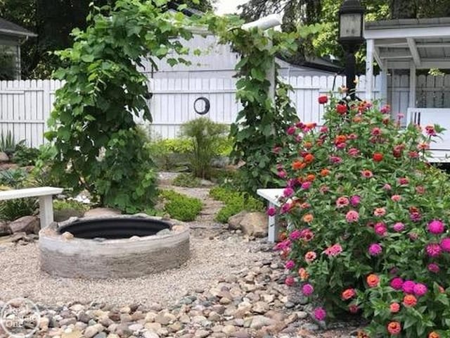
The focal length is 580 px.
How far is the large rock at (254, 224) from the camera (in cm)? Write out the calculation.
Edge pixels: (239, 224), (268, 224)
Physical size ≈ 26.9 cm
Size in pixels = 268 - 239 = 29 px
Distance from the camera = focal length × physical size / size in pixels = 580 × 26.9 / 29 = 538.0 cm
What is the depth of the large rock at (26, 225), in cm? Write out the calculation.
Edge pixels: (8, 224), (40, 224)
Physical size ≈ 31.1 cm
Size in pixels = 40 - 8 = 32 px
Distance from the camera = focal length × physical size / size in pixels = 580 × 31.1 / 32 = 563.7 cm
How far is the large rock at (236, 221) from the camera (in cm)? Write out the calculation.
Edge pixels: (229, 228), (246, 211)
Physical size ≈ 24.1 cm
Size in pixels = √((246 - 229)² + (228 - 211)²) = 24 px
Distance from the camera = focal length × physical size / size in pixels = 580 × 24.1 / 24 = 582.4 cm
